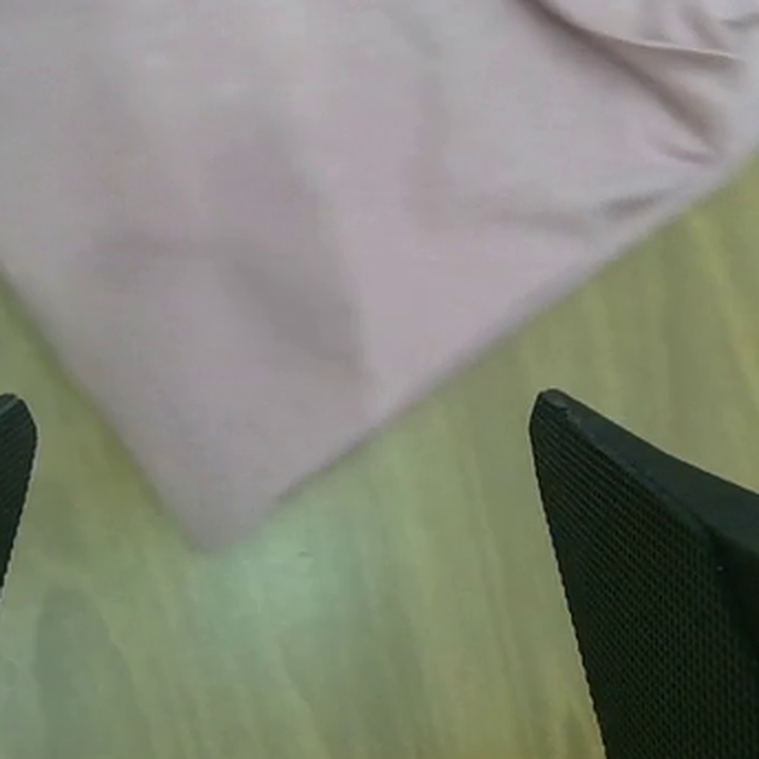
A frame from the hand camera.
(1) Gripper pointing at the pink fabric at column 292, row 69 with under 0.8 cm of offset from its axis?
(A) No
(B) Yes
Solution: A
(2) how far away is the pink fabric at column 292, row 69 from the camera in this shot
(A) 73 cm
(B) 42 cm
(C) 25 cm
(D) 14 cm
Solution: C
